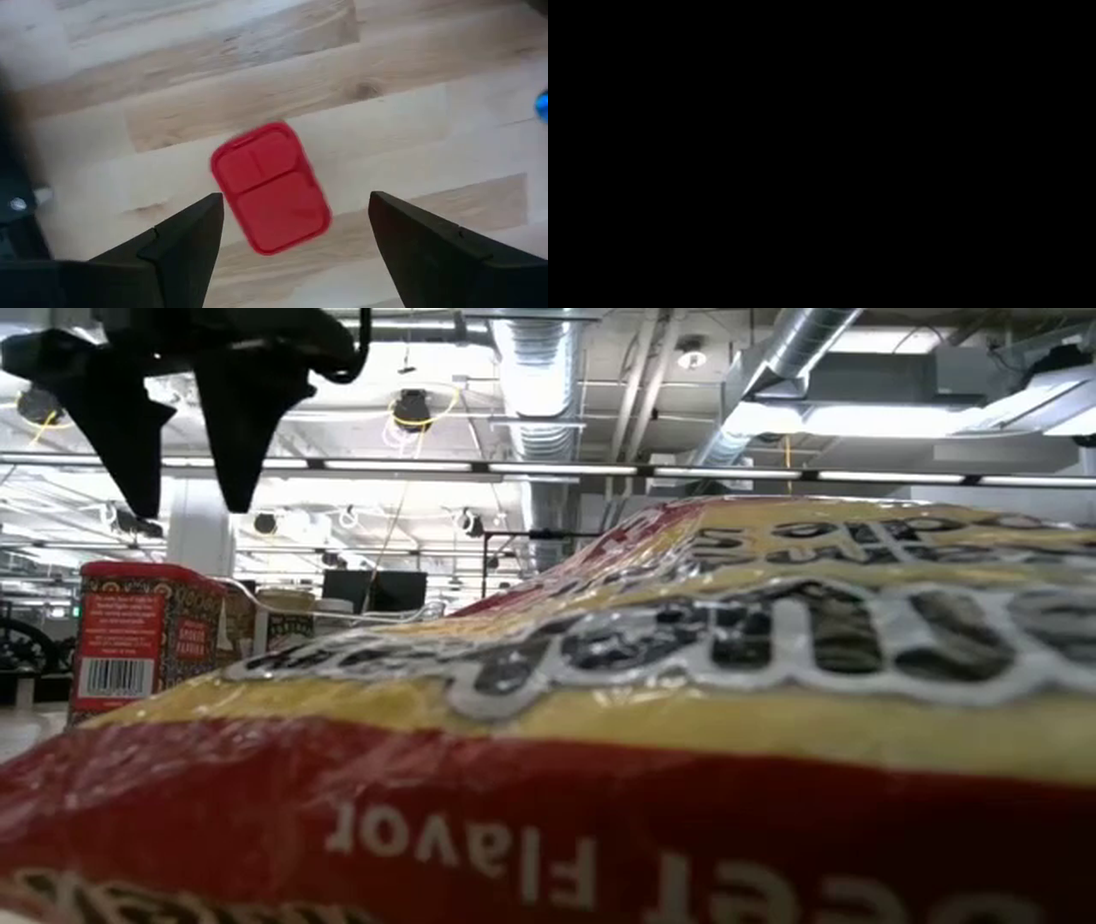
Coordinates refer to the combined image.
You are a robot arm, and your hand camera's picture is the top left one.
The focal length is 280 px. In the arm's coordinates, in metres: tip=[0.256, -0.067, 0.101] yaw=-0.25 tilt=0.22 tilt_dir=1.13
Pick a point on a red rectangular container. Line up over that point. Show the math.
Red rectangular container: at (272, 187)
Spot straight below the gripper: (292, 185)
Error right in the image ≈ -0.010 m
Error up in the image ≈ -0.002 m
Image right, in the arm's axes = (cos(yaw), sin(yaw)) = (cos(-0.25), sin(-0.25)) = (0.969, -0.247)
Image up, in the arm's axes = (-sin(yaw), cos(yaw)) = (0.247, 0.969)
Move = error right × image right + error up × image up = -0.010 × (0.969, -0.247) + (-0.002) × (0.247, 0.969) = (-0.010, 0.001) m
Goal = tip + move = (0.256, -0.067) + (-0.010, 0.001) = (0.246, -0.066) m
Distance to move = √((-0.010)² + 0.001²) = 0.010 m
Lined up to begin with (within 0.02 m)? 0.010 < 0.02, so yes
